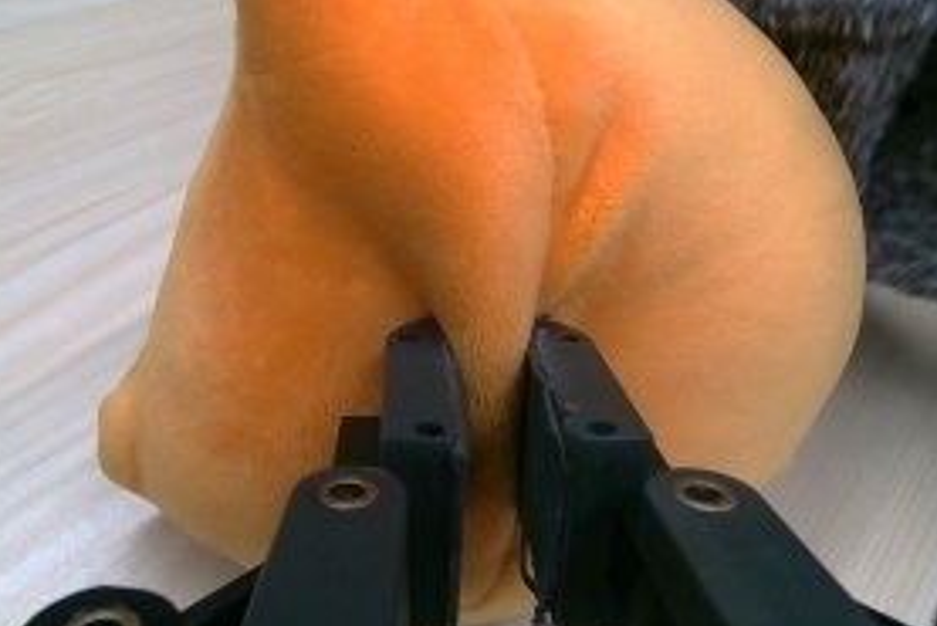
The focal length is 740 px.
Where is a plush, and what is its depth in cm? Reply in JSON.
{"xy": [522, 140], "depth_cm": 9.0}
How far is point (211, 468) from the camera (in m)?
0.110
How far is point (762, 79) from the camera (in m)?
0.105
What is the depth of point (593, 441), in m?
0.075
